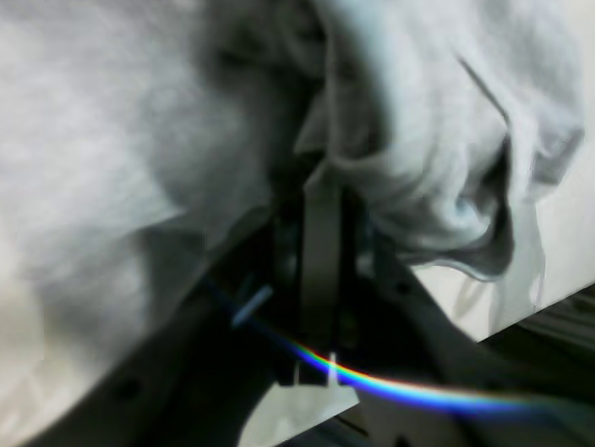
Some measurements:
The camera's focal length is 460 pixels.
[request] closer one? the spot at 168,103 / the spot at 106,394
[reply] the spot at 106,394
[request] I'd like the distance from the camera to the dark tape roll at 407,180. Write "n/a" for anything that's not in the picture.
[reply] n/a
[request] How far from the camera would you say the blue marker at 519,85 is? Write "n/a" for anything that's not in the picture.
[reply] n/a
